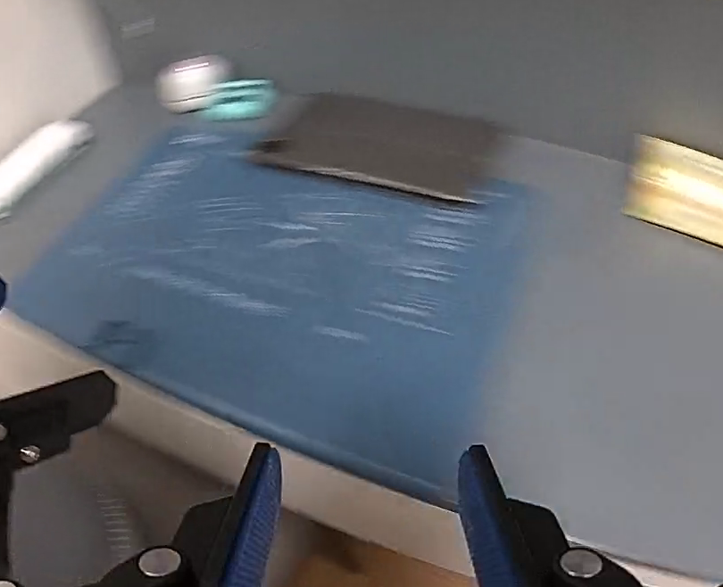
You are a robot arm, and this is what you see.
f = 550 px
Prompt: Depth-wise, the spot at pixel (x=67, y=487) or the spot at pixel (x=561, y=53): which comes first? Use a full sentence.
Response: Of the two, the spot at pixel (x=67, y=487) and the spot at pixel (x=561, y=53), the one nearest the camera is the spot at pixel (x=561, y=53).

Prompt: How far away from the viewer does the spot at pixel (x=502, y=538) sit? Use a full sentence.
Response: Seen from the camera, the spot at pixel (x=502, y=538) lies at a depth of 8.6cm.

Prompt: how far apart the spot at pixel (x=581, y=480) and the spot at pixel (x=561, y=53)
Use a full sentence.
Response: The distance separating the spot at pixel (x=581, y=480) and the spot at pixel (x=561, y=53) is roughly 40.1cm.

